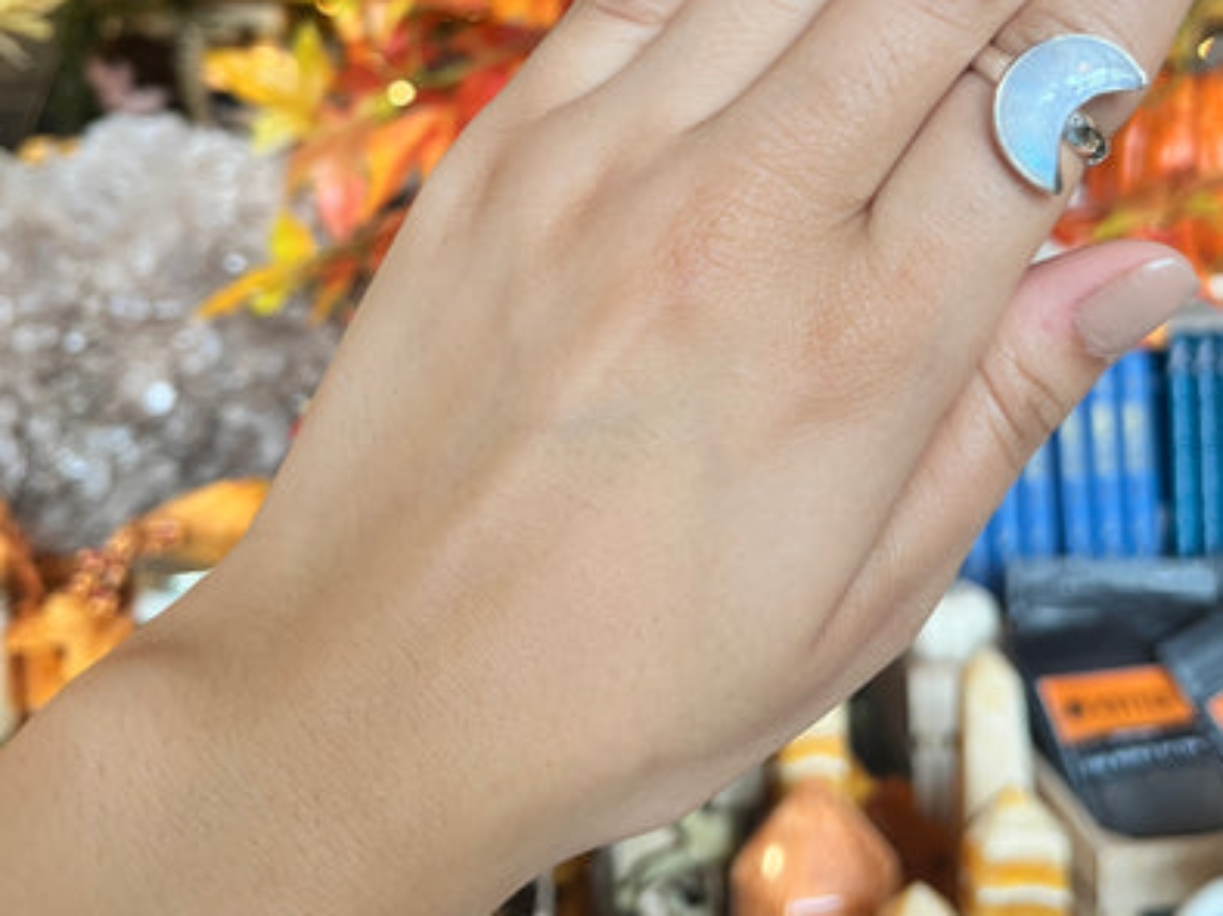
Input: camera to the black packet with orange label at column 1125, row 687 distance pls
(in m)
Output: The camera is 1.27 m from the black packet with orange label at column 1125, row 687.
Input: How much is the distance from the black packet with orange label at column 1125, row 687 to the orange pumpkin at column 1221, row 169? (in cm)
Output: Around 31 cm.
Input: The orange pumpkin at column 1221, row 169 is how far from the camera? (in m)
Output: It's roughly 1.41 m from the lens.
